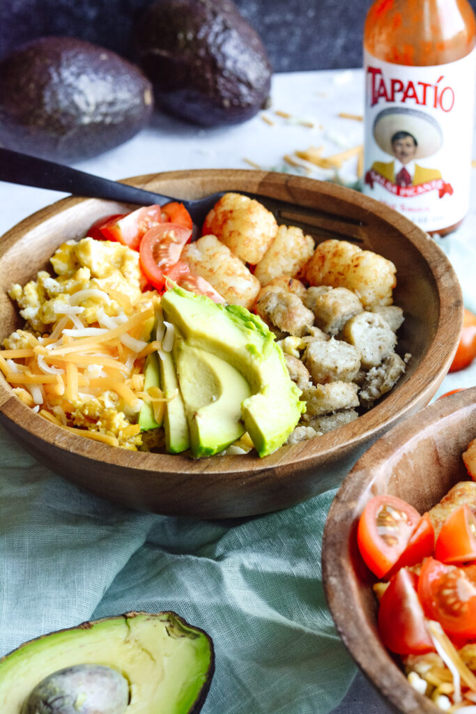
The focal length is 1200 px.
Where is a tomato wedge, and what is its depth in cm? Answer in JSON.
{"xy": [403, 617], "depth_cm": 34.2}
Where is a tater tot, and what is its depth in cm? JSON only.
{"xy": [352, 271], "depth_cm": 47.2}
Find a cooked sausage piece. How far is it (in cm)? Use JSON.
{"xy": [285, 312], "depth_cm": 45.2}
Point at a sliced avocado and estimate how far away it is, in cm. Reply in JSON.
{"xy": [245, 358], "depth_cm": 40.3}
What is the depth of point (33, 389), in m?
0.427
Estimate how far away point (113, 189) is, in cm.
50.4
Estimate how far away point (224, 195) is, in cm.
51.8
